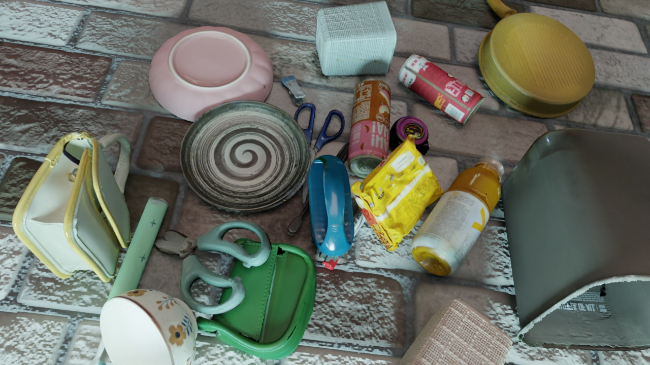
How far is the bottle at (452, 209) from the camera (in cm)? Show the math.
Edge pixels: (496, 159), (425, 269)
Actual size parallel to the image plane: about 17.6 cm
Size in pixels = sqrt((496 - 425)^2 + (269 - 159)^2) = 131 px
Focal length: about 470 px
Depth = focal length * actual size / size in pixels = 470 * 17.6 / 131 = 63.1 cm
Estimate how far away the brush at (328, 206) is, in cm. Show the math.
Edge pixels: (327, 154), (334, 259)
Actual size parallel to the image plane: about 13.3 cm
Size in pixels = sqrt((334 - 327)^2 + (259 - 154)^2) = 105 px
Depth = focal length * actual size / size in pixels = 470 * 13.3 / 105 = 59.5 cm
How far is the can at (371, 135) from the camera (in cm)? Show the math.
Edge pixels: (368, 79), (364, 178)
Actual size parallel to the image plane: about 14.6 cm
Size in pixels = sqrt((368 - 364)^2 + (178 - 79)^2) = 99 px
Depth = focal length * actual size / size in pixels = 470 * 14.6 / 99 = 69.3 cm
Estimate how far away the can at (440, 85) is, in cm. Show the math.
Edge pixels: (403, 64), (475, 111)
Actual size parallel to the image plane: about 13.7 cm
Size in pixels = sqrt((475 - 403)^2 + (111 - 64)^2) = 86 px
Depth = focal length * actual size / size in pixels = 470 * 13.7 / 86 = 74.9 cm
